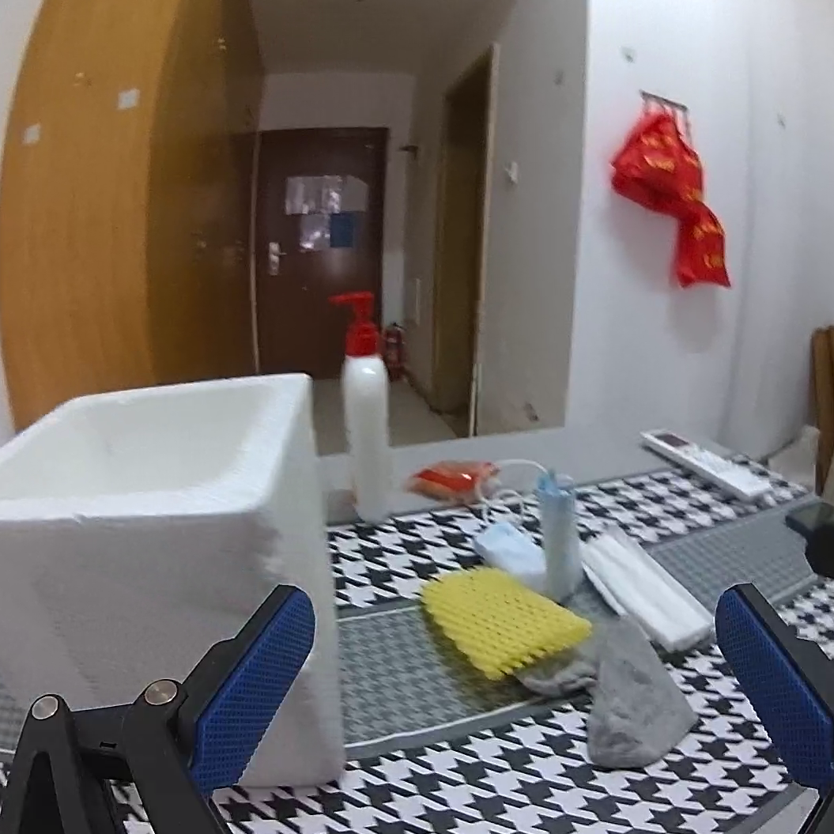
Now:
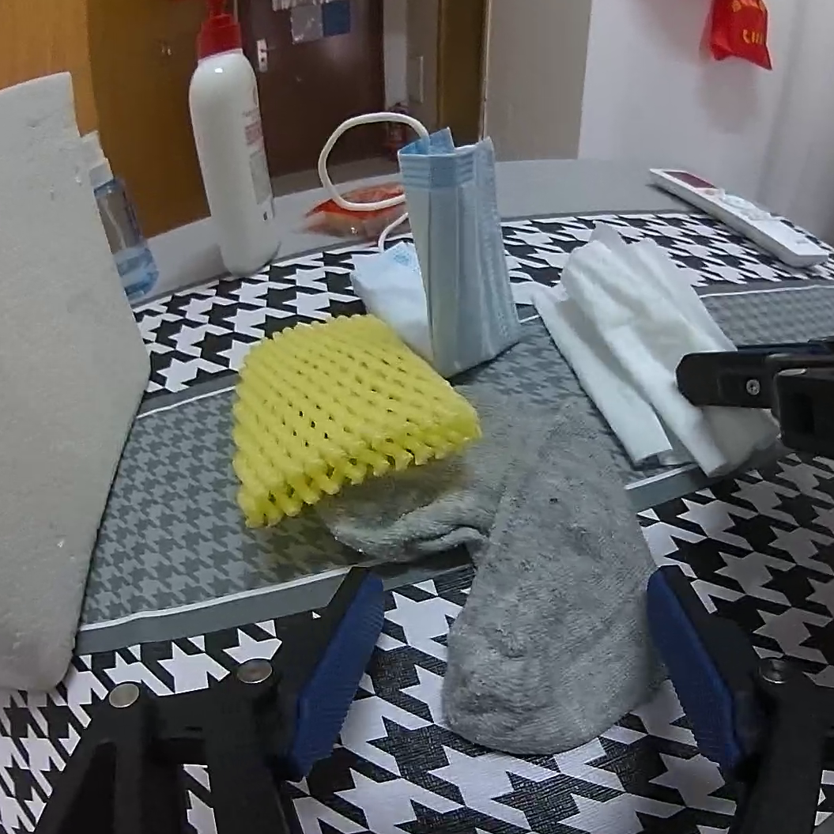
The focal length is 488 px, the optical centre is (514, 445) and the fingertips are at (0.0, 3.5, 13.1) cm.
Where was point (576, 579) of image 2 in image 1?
[641, 692]
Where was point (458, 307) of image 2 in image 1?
[561, 571]
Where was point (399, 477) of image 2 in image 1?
[550, 656]
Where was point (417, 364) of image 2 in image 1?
[543, 599]
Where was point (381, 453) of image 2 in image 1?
[552, 643]
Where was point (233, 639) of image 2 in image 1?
[467, 741]
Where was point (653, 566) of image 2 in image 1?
[675, 686]
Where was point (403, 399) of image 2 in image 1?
[551, 618]
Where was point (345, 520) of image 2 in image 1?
[529, 676]
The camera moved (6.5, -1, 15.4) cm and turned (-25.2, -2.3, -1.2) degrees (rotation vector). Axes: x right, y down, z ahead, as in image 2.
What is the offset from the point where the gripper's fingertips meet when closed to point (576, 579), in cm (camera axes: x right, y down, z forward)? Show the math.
In image 1: (641, 692)
Lens distortion: too large to triangulate
Estimated depth ≈ 12.5 cm
Right of the camera = (x − centre x) × depth ÷ focal length = (576 − 514) × 12.5 ÷ 488 = 1.6 cm
Down from the camera = (y − centre y) × depth ÷ focal length = (579 − 445) × 12.5 ÷ 488 = 3.4 cm
From the fingertips = (right, down, depth) − fingertips = (1.6, 3.4, 12.5) − (0.0, 3.5, 13.1) = (1.6, -0.1, -0.6) cm
Between the fingers? yes
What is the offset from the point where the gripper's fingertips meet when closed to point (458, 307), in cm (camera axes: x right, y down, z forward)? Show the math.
In image 1: (561, 571)
Lens distortion: small
With the camera's turn undone = (561, 571) rotated by (25.2, 2.3, 1.2) degrees = (580, 354)
Disparity in x = 580 − 458 = 122 px
Pixels from centre = 580 − 514 = 66 px
Depth = (focal length × move right − pixels from centre × move ahead) ÷ disparity = (488 × 6.5 − 66 × 15.4) ÷ 122 = (3172 − 1016.4) ÷ 122 = 2155.6 ÷ 122 = 17.7 cm
Right of the camera ≈ -2.1 cm
Down from the camera ≈ -5.2 cm
From the fingertips = (right, down, depth) − fingertips = (-2.1, -5.2, 17.7) − (0.0, 3.5, 13.1) = (-2.1, -8.7, 4.6) cm
Between the fingers? no
